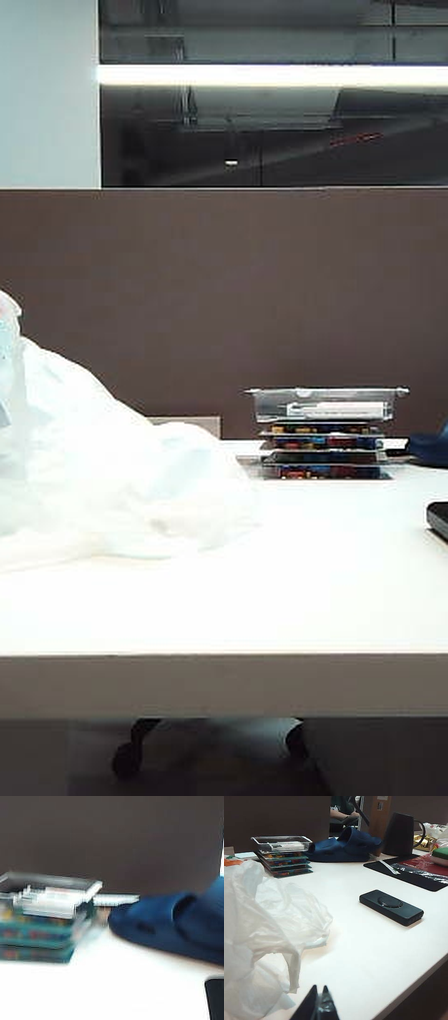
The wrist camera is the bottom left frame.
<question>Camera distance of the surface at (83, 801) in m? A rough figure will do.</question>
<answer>0.79</answer>
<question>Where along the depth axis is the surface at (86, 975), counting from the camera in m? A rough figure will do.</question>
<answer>0.63</answer>
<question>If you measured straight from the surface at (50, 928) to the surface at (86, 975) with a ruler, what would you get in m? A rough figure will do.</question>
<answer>0.10</answer>
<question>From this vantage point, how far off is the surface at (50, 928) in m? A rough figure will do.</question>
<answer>0.68</answer>
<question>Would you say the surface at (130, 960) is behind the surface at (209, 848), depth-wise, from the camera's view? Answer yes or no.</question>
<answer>no</answer>
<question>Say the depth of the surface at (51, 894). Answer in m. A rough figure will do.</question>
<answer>0.73</answer>
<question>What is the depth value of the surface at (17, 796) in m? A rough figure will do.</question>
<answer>0.79</answer>
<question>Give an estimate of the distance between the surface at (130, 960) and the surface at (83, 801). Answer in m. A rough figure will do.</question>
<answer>0.29</answer>
